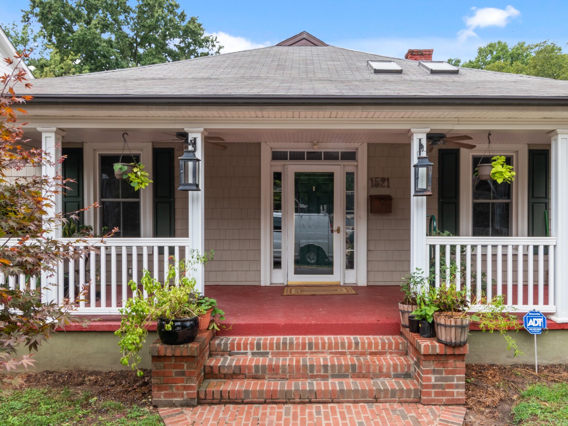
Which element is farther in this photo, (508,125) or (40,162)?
(508,125)

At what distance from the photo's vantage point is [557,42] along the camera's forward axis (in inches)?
848

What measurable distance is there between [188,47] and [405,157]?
21310 mm

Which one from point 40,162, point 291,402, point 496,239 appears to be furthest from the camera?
point 496,239

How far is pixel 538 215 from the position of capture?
5.89 m

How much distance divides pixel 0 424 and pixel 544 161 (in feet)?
23.3

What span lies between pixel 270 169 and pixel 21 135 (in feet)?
12.3

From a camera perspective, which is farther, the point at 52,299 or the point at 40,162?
the point at 52,299

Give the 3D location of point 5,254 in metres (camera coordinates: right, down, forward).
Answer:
(-1.66, 0.25, 2.50)

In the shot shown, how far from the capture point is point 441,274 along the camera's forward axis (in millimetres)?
4238

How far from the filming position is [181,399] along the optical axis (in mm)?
3378

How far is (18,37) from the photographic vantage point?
21337 millimetres

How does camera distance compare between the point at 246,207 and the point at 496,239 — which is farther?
the point at 246,207

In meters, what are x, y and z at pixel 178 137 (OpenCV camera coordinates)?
(-1.13, -0.82, 4.48)

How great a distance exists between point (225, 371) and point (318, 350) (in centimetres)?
88

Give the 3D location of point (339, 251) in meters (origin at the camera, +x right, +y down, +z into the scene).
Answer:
(0.86, 0.60, 6.10)

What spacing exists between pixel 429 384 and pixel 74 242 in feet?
9.91

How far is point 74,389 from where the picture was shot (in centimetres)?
377

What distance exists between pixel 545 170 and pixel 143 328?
5.93 m

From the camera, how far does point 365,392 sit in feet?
11.1

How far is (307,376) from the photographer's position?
11.8ft

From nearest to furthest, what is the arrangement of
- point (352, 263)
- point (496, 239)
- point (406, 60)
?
1. point (496, 239)
2. point (352, 263)
3. point (406, 60)

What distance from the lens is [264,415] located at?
127 inches
